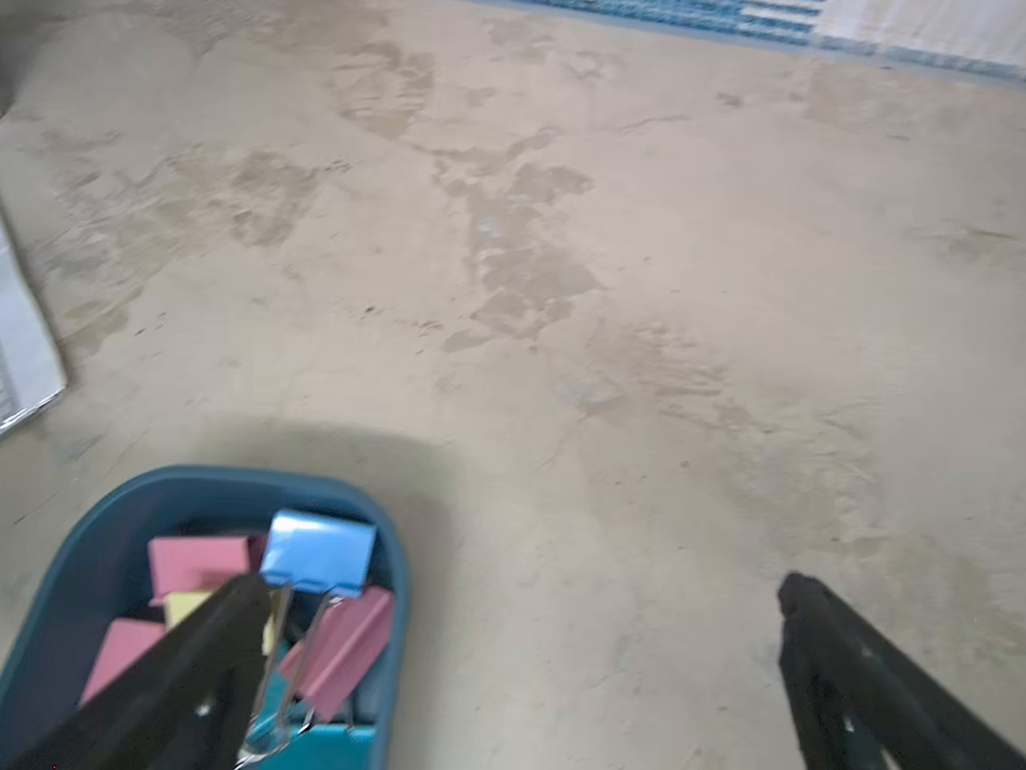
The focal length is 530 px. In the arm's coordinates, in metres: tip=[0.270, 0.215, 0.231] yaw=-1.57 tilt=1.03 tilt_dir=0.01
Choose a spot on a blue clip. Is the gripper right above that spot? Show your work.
Blue clip: at (319, 550)
Where the gripper would land: (527, 653)
Gap right in the picture: about -0.107 m
Gap up in the picture: about 0.040 m
Picture right, in the arm's axes = (cos(yaw), sin(yaw)) = (cos(-1.57), sin(-1.57)) = (0.001, -1.000)
Picture up, in the arm's axes = (-sin(yaw), cos(yaw)) = (1.000, 0.001)
Move = gap right * picture right + gap up * picture up = -0.107 * (0.001, -1.000) + 0.040 * (1.000, 0.001) = (0.040, 0.107) m
Goal = tip + move = (0.270, 0.215) + (0.040, 0.107) = (0.310, 0.322) m
Distance to move = sqrt(0.040^2 + 0.107^2) = 0.114 m
Lined up (within 0.02 m)? 0.114 >= 0.02, so no
